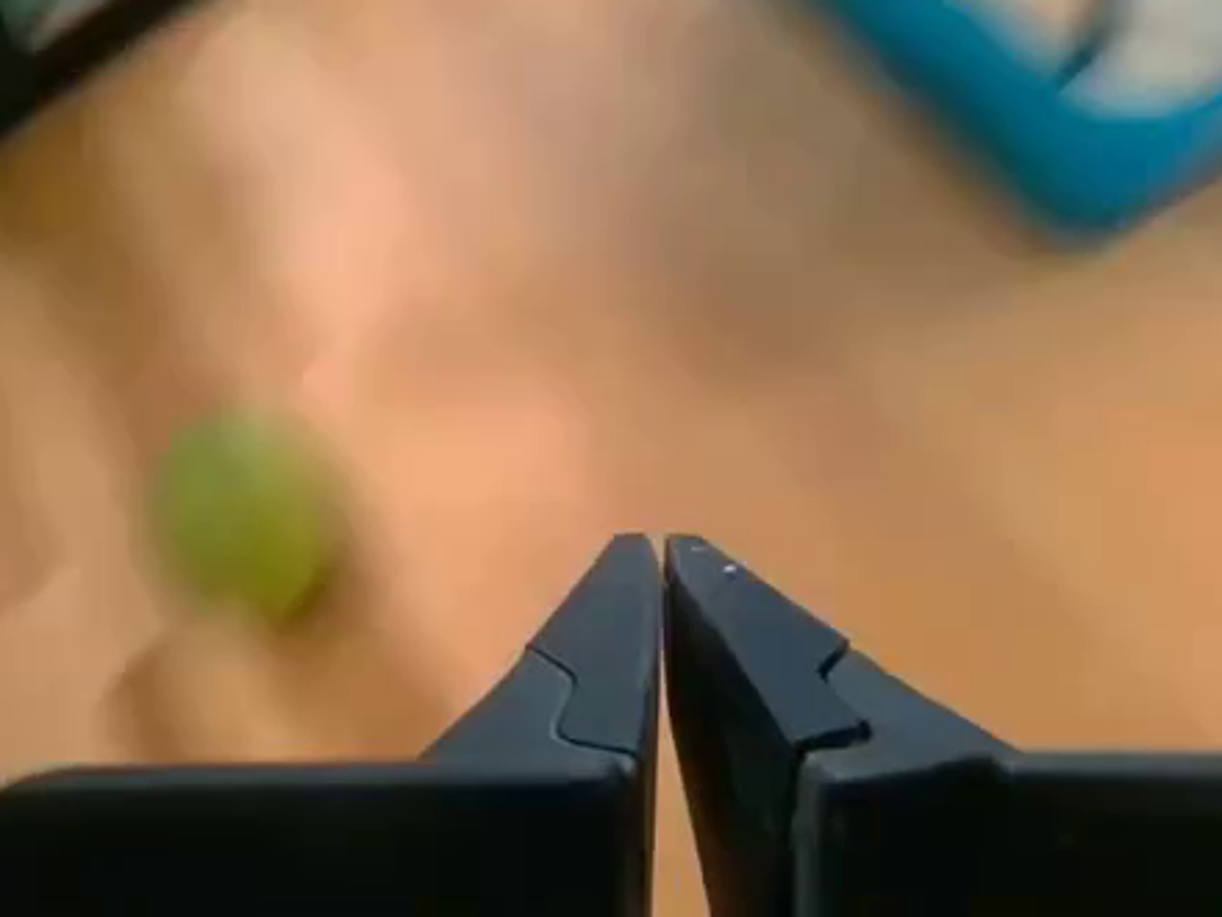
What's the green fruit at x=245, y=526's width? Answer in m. 0.047
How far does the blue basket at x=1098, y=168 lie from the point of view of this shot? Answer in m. 0.192
